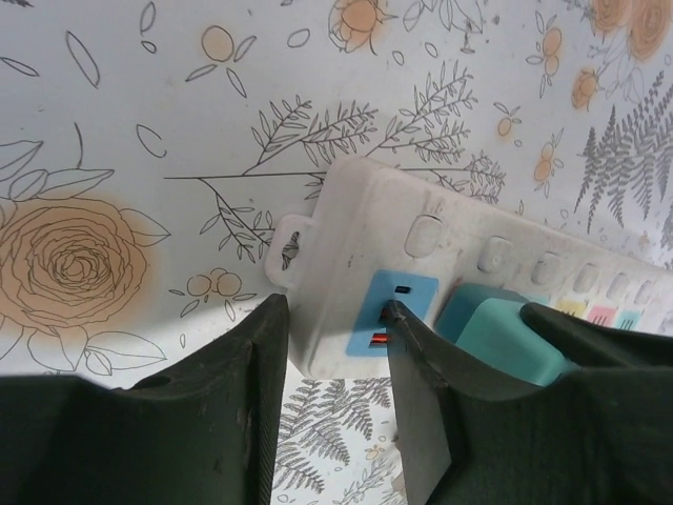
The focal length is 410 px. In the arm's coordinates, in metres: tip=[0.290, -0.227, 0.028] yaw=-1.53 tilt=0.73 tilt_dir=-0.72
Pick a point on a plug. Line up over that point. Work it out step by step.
Plug: pixel (498, 337)
Spot straight below the gripper: (335, 305)
Offset right in the image ≈ 0.044 m
Offset up in the image ≈ -0.008 m
Image right, in the arm's axes = (cos(yaw), sin(yaw)) = (cos(-1.53), sin(-1.53)) = (0.041, -0.999)
Image up, in the arm's axes = (-sin(yaw), cos(yaw)) = (0.999, 0.041)
Move = offset right × image right + offset up × image up = 0.044 × (0.041, -0.999) + (-0.008) × (0.999, 0.041) = (-0.006, -0.044) m
Target = tip + move = (0.290, -0.227) + (-0.006, -0.044) = (0.284, -0.271) m
Length of the move = √((-0.006)² + (-0.044)²) = 0.044 m
Lined up already (within 0.02 m)? 0.044 ≥ 0.02, so no
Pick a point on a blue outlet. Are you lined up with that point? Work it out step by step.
Blue outlet: pixel (419, 291)
Spot straight below the gripper: (335, 305)
Offset right in the image ≈ 0.029 m
Offset up in the image ≈ 0.003 m
Image right, in the arm's axes = (cos(yaw), sin(yaw)) = (cos(-1.53), sin(-1.53)) = (0.041, -0.999)
Image up, in the arm's axes = (-sin(yaw), cos(yaw)) = (0.999, 0.041)
Move = offset right × image right + offset up × image up = 0.029 × (0.041, -0.999) + 0.003 × (0.999, 0.041) = (0.004, -0.029) m
Target = tip + move = (0.290, -0.227) + (0.004, -0.029) = (0.294, -0.256) m
Length of the move = √(0.004² + (-0.029)²) = 0.029 m
Lined up (within 0.02 m)? 0.029 ≥ 0.02, so no
